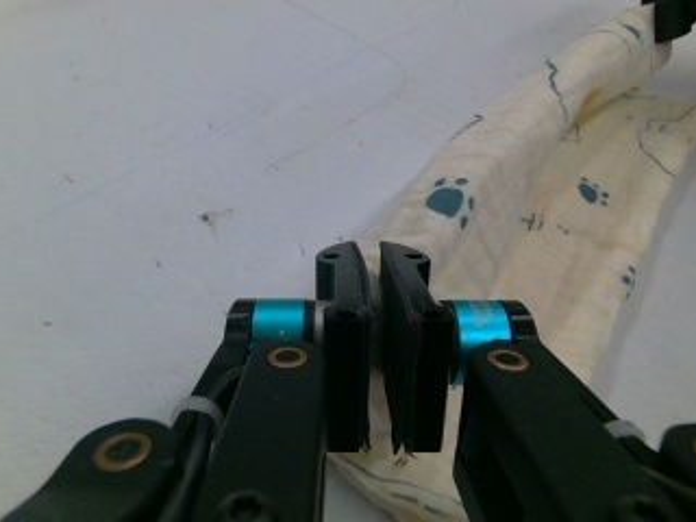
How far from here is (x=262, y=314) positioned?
8.4cm

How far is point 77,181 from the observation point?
180mm

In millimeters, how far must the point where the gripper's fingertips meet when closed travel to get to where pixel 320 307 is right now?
29

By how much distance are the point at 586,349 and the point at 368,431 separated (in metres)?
0.119

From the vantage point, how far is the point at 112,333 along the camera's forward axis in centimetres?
14.3

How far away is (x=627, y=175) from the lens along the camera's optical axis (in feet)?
0.801

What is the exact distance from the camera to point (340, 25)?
0.306 meters

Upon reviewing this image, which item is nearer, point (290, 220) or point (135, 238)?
point (135, 238)

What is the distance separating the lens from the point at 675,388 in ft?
0.570

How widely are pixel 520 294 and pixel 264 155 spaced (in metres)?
0.122

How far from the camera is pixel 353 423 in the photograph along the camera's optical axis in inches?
3.21

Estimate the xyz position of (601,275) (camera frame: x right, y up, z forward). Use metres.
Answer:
(0.102, -0.006, 0.196)

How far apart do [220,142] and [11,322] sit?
11.2 centimetres

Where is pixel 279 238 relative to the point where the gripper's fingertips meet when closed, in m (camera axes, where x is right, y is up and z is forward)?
(-0.030, 0.016, 0.067)

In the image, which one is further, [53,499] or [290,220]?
[290,220]

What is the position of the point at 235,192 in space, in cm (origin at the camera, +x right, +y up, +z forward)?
(-4.6, 2.8, 19.2)

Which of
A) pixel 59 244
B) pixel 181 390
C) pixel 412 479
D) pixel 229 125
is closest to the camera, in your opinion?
pixel 412 479

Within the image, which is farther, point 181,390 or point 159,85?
point 159,85

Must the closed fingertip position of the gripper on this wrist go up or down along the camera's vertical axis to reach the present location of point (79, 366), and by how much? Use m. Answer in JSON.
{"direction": "down", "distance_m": 0.024}

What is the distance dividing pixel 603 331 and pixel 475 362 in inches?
5.23

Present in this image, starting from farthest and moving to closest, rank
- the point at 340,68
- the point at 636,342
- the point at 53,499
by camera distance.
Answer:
the point at 340,68
the point at 636,342
the point at 53,499

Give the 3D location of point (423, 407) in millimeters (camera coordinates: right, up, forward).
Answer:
(13, -25, 81)

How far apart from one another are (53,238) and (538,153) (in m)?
0.187

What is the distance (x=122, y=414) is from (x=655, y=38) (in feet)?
0.997

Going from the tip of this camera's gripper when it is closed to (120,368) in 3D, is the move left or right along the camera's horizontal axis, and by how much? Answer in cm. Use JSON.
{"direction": "left", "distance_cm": 7.1}

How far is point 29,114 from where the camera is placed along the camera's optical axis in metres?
0.199

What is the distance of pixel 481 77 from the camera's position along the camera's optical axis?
29.6 cm
